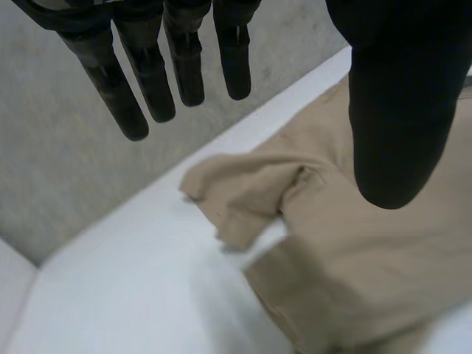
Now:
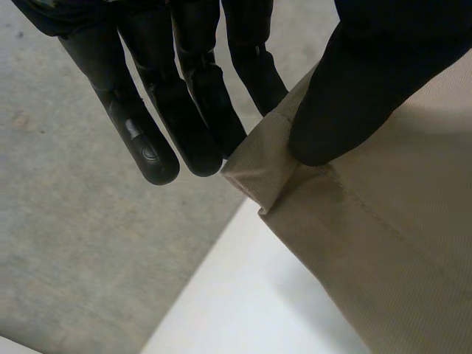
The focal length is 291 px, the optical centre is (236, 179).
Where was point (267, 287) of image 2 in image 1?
[170, 215]
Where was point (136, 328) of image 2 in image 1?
[64, 228]
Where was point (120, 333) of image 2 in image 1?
[49, 227]
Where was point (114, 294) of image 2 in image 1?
[55, 197]
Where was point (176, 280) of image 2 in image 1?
[107, 203]
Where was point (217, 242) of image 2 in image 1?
[148, 185]
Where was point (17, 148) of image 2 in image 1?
[12, 56]
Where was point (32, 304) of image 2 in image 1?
out of view
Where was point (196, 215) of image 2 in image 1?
[140, 160]
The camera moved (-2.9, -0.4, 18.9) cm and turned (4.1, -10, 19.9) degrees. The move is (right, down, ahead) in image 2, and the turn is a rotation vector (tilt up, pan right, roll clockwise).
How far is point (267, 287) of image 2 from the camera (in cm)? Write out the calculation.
In image 1: (170, 215)
Lens distortion: small
Without the rotation = (170, 215) rotated by (-4.1, 10, -19.9) degrees = (240, 247)
Parallax in y = 247 − 287 = -40 px
Pixels from centre = 247 − 179 = 68 px
Depth = (focal length × move down − pixels from centre × move ahead) ÷ parallax = (291 × (-0.4) − 68 × 18.9) ÷ (-40) = (-116.4 − 1285.2) ÷ (-40) = -1401.6 ÷ (-40) = 35.0 cm
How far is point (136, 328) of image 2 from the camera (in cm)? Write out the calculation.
In image 1: (64, 228)
Lens distortion: small
Without the rotation = (64, 228) rotated by (-4.1, 10, -19.9) degrees = (151, 289)
Parallax in y = 289 − 328 = -39 px
Pixels from centre = 289 − 179 = 110 px
Depth = (focal length × move down − pixels from centre × move ahead) ÷ parallax = (291 × (-0.4) − 110 × 18.9) ÷ (-39) = (-116.4 − 2079) ÷ (-39) = -2195.4 ÷ (-39) = 56.3 cm
